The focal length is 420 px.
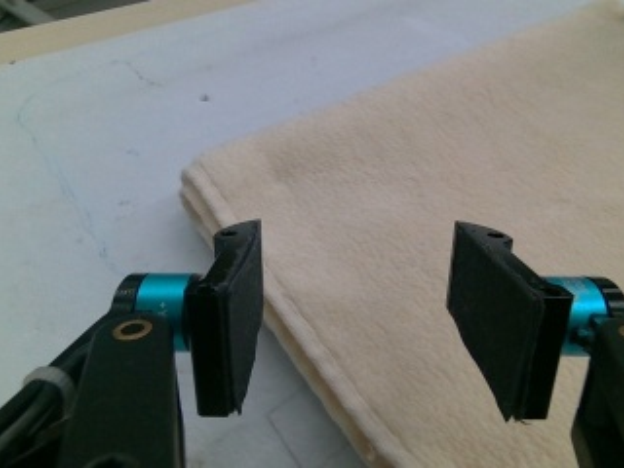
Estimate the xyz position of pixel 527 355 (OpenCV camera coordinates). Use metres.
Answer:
(0.037, 0.021, 0.071)

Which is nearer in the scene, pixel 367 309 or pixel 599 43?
pixel 367 309

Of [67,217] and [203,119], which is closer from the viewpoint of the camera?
[67,217]

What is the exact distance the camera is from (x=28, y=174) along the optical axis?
0.672 ft

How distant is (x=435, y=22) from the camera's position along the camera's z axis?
340mm

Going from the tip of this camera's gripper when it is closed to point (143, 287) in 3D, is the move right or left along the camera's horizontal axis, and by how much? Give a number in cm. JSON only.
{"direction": "left", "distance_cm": 4.2}

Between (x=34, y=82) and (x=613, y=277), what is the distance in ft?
1.025

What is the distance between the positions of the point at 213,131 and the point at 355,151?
0.089 meters

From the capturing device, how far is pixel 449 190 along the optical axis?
0.187m

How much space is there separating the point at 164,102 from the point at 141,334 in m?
0.212

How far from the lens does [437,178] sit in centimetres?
19.0

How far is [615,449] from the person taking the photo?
6.3 centimetres

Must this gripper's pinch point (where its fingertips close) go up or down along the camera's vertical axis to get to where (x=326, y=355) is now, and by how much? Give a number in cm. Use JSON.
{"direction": "down", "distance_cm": 3.2}

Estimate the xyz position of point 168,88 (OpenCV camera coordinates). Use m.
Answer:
(-0.086, -0.088, 0.256)

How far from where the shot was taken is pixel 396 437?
0.123m

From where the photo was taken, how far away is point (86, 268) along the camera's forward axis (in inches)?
6.92

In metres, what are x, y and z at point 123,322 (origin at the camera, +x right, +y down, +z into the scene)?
(-0.031, 0.015, 0.069)

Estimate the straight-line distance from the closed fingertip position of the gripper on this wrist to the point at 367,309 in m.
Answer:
0.042

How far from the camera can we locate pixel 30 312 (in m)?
0.162

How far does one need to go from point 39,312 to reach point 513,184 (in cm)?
20.6

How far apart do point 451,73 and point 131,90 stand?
7.22 inches

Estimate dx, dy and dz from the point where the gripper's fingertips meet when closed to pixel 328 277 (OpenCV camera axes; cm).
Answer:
(-0.5, 0.8, 4.1)

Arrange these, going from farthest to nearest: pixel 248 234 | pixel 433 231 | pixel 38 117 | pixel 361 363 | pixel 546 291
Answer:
pixel 38 117 → pixel 433 231 → pixel 361 363 → pixel 248 234 → pixel 546 291

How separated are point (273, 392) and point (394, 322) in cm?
5.0

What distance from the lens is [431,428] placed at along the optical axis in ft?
0.414

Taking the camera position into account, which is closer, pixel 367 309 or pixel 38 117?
pixel 367 309

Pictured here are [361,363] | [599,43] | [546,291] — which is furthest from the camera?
[599,43]
